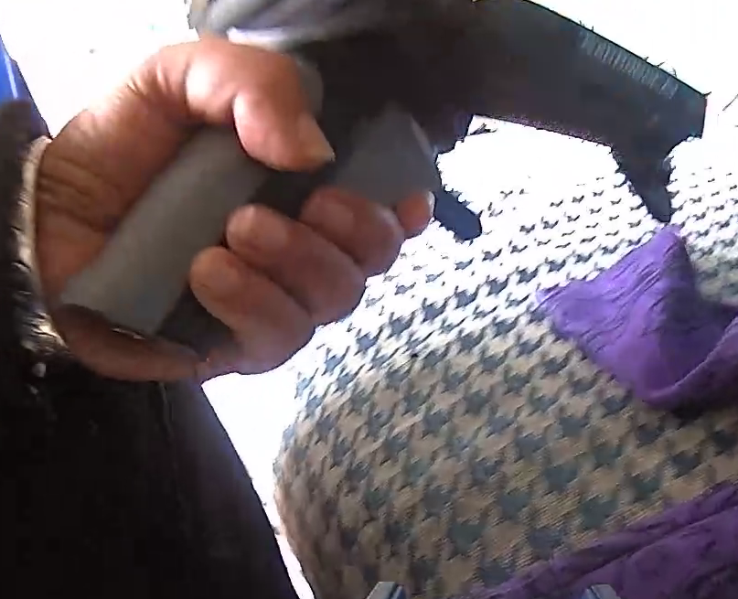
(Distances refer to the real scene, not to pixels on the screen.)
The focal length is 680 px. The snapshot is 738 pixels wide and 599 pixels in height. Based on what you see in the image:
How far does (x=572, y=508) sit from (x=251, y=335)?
0.417 feet

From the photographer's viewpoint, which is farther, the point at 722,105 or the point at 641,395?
the point at 722,105

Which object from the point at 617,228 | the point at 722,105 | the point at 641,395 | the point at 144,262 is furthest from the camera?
the point at 722,105

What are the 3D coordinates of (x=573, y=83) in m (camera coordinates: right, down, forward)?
(0.061, -0.070, 0.201)

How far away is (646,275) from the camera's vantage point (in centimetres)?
31.9

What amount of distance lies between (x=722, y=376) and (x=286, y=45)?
191 mm

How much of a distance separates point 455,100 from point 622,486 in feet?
0.481

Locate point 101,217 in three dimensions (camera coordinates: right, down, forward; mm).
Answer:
(-72, -24, 172)

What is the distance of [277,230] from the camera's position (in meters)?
0.174

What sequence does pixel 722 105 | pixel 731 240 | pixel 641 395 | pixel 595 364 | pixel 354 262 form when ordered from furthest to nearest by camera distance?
pixel 722 105
pixel 731 240
pixel 595 364
pixel 641 395
pixel 354 262

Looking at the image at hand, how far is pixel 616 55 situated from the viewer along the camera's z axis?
0.199 metres

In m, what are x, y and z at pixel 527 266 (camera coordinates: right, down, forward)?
(0.098, -0.022, 0.423)

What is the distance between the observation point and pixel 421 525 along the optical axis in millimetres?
240

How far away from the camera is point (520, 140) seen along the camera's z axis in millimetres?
712

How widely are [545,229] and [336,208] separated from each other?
1.035 feet

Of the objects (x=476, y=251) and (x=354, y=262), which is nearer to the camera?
(x=354, y=262)

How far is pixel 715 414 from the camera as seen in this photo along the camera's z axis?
0.814 feet

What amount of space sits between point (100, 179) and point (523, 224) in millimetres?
369

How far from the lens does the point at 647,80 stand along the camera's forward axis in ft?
0.664

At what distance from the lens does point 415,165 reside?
0.725ft

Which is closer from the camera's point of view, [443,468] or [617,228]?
[443,468]

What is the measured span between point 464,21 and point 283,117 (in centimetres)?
6.7

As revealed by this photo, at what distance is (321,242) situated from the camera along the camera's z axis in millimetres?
185
